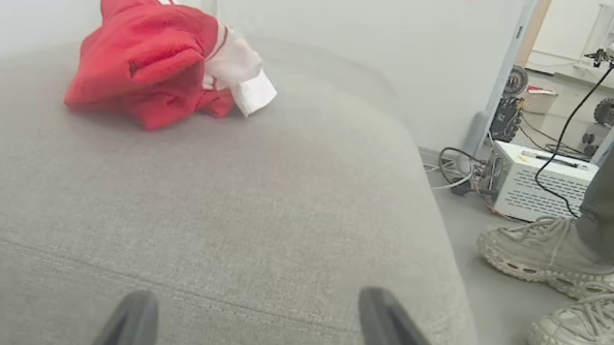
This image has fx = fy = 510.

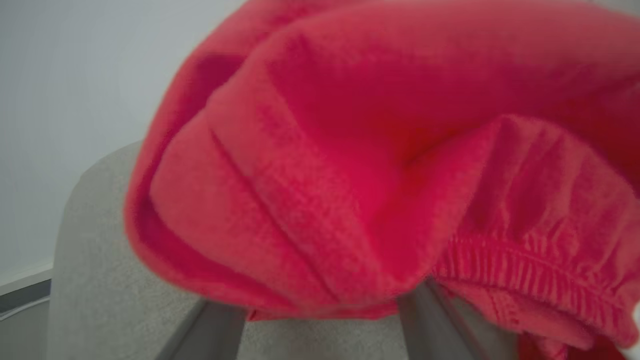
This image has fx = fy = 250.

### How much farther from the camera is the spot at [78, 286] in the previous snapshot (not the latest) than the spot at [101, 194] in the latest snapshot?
65 millimeters

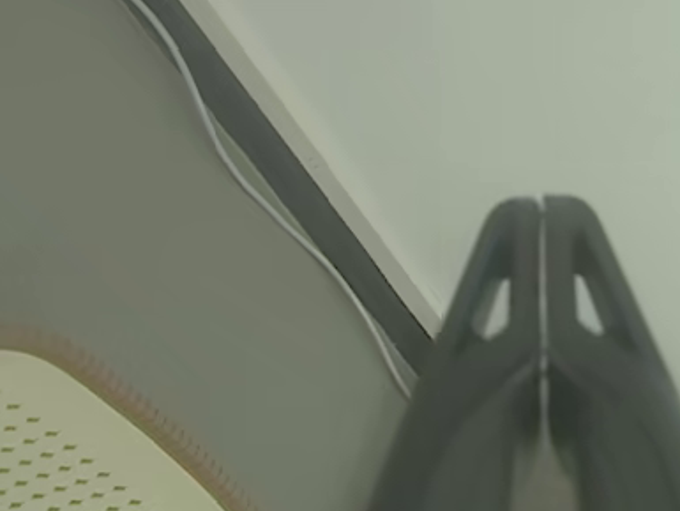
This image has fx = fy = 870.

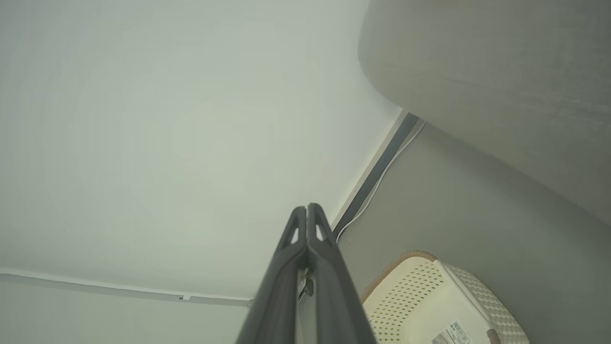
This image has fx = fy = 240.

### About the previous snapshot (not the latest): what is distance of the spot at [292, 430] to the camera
~809 millimeters

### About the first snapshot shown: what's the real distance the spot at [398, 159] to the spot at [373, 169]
~68 millimeters

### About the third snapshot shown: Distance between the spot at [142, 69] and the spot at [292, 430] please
~340 millimeters

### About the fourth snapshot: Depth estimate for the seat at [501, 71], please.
~166 millimeters

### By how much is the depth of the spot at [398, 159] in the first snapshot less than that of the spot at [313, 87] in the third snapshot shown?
301 millimeters

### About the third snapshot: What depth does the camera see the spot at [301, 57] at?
~781 millimeters

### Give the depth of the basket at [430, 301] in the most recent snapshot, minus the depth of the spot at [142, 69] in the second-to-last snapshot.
-272 millimeters

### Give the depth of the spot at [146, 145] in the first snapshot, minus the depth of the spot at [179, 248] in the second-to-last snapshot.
-404 millimeters

